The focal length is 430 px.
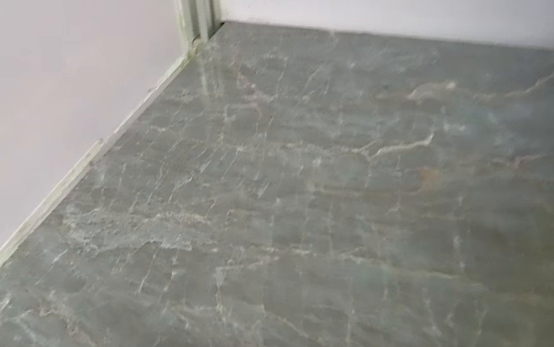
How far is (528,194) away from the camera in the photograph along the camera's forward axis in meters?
0.283

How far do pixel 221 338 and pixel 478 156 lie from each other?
192mm

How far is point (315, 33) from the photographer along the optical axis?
0.439 m

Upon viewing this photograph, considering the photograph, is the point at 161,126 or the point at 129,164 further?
the point at 161,126

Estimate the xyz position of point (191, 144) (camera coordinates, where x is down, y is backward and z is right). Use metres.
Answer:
(-0.021, -0.334, -0.068)

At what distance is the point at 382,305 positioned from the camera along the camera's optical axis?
9.15 inches

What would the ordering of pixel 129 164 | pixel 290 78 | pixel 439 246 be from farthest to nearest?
1. pixel 290 78
2. pixel 129 164
3. pixel 439 246

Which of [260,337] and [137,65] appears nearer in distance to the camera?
[260,337]

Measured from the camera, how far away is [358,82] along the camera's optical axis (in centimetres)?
37.5

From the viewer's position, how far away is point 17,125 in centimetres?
28.8

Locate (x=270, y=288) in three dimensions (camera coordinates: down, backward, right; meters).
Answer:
(0.059, -0.240, -0.005)

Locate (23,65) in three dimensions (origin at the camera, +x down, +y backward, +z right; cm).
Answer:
(-7.5, -29.0, -18.4)

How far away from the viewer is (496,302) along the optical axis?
0.234 m

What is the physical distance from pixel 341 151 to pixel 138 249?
0.151 m

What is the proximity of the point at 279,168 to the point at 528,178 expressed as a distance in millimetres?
140

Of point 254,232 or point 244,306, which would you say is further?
point 254,232

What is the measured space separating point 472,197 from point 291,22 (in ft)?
0.878

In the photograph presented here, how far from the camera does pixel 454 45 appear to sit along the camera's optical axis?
1.322 ft

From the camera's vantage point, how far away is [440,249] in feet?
0.843

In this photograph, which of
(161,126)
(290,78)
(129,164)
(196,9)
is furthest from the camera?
(196,9)

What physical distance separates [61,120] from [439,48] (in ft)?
1.020

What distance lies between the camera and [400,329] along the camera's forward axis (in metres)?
0.223

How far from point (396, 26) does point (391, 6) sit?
0.018 metres
